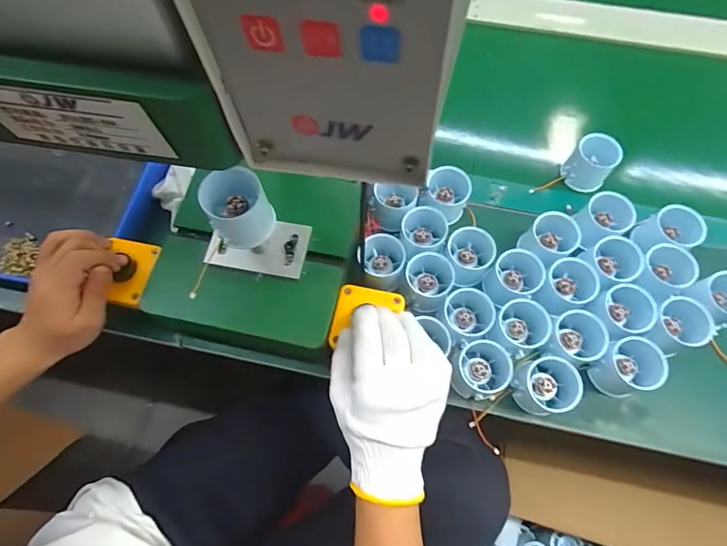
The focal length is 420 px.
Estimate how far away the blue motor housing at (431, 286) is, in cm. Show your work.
Edges: (427, 251), (427, 313)
Actual size ≈ 6.8 cm
Size in pixels = 313 - 251 = 62 px
Depth = focal length × actual size / size in pixels = 420 × 6.8 / 62 = 46.1 cm
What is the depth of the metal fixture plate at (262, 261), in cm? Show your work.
Edges: (211, 238), (306, 255)
Actual size ≈ 9.9 cm
Size in pixels = √((306 - 211)² + (255 - 238)²) = 97 px
Depth = focal length × actual size / size in pixels = 420 × 9.9 / 97 = 42.9 cm
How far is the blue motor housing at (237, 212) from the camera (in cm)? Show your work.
Edges: (218, 170), (256, 247)
Actual size ≈ 7.4 cm
Size in pixels = √((256 - 218)² + (247 - 170)²) = 86 px
Depth = focal length × actual size / size in pixels = 420 × 7.4 / 86 = 36.1 cm
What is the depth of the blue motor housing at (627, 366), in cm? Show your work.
Edges: (586, 369), (669, 369)
Actual size ≈ 8.4 cm
Size in pixels = 669 - 586 = 83 px
Depth = focal length × actual size / size in pixels = 420 × 8.4 / 83 = 42.5 cm
